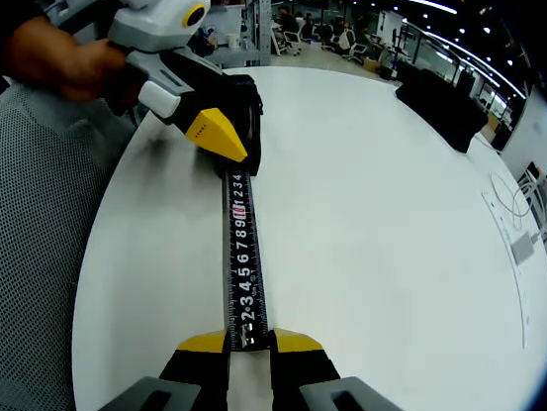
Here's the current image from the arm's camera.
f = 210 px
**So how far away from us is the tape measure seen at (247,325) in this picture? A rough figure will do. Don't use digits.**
eleven centimetres

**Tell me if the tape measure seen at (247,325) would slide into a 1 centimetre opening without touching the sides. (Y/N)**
N

